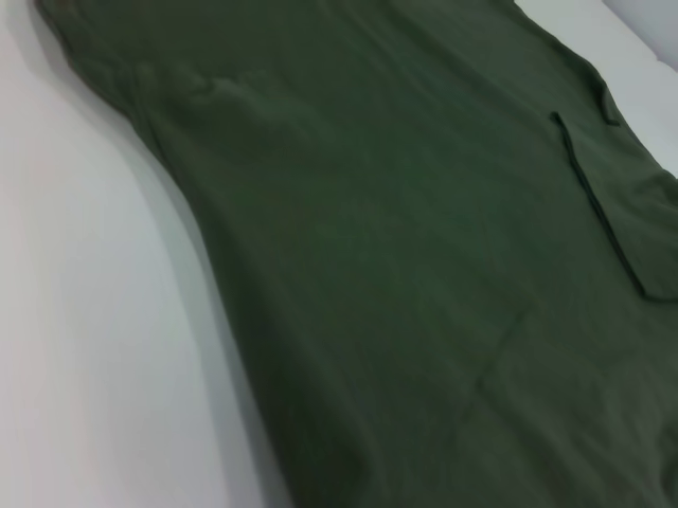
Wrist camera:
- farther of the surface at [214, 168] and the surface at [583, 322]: The surface at [583, 322].
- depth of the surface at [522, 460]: 26 centimetres.
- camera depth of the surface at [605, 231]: 43 centimetres.
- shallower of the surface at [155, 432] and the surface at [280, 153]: The surface at [155, 432].
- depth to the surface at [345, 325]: 26 centimetres.
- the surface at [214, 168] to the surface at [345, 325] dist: 9 centimetres.
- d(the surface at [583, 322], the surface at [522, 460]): 11 centimetres.
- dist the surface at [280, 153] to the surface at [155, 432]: 16 centimetres.
